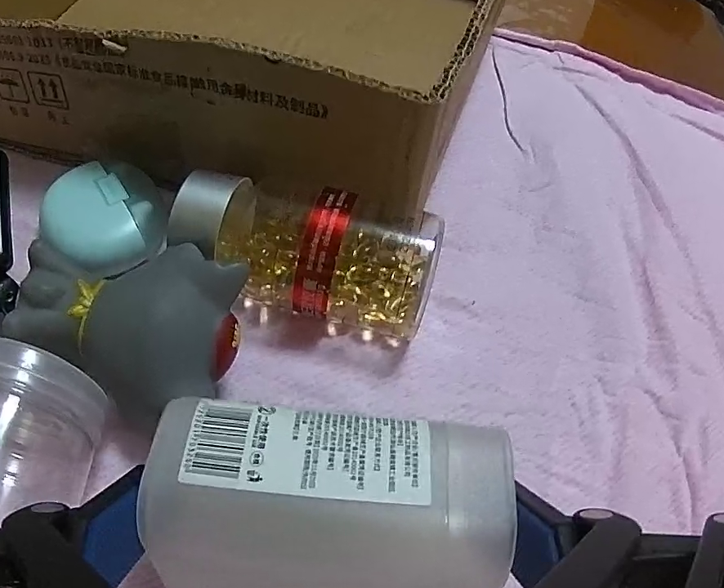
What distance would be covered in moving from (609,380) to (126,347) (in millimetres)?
176

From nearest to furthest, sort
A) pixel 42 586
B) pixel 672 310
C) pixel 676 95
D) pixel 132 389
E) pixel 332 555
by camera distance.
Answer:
pixel 42 586 → pixel 332 555 → pixel 132 389 → pixel 672 310 → pixel 676 95

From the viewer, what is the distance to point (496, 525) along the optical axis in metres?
0.109

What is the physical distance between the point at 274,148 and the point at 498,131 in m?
0.143

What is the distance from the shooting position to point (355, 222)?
0.199 meters

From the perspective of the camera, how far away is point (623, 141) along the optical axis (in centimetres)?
31.8

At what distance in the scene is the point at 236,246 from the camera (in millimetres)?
203

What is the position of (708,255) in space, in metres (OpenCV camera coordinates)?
(0.175, -0.022, 0.270)

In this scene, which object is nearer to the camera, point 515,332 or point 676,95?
point 515,332

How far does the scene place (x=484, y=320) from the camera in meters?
0.234

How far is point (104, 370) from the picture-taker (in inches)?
6.74

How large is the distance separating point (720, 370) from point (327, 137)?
0.189 meters

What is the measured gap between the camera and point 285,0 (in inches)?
13.77

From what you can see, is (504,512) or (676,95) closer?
(504,512)

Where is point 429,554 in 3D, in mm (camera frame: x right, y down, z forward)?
(13, 49, 107)

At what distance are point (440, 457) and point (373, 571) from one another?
0.026 m

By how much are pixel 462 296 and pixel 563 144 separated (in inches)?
5.03

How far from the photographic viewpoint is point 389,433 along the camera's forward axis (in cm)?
12.1

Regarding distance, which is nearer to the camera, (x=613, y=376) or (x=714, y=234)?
(x=613, y=376)

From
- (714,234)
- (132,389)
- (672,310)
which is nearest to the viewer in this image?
(132,389)

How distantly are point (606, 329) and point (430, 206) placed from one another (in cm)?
9.4

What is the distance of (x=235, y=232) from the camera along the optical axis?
20.2 centimetres

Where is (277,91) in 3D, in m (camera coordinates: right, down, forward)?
(-0.028, -0.070, 0.199)
